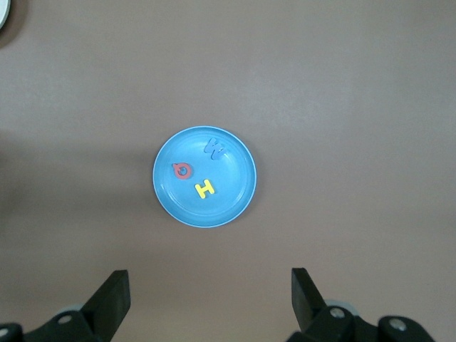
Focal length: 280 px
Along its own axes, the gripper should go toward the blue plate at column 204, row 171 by 1.3 inches left and 0.7 inches up.
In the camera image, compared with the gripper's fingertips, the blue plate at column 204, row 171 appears higher.
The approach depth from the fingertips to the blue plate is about 15.2 inches.
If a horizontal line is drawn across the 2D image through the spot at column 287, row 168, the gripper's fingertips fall below it.
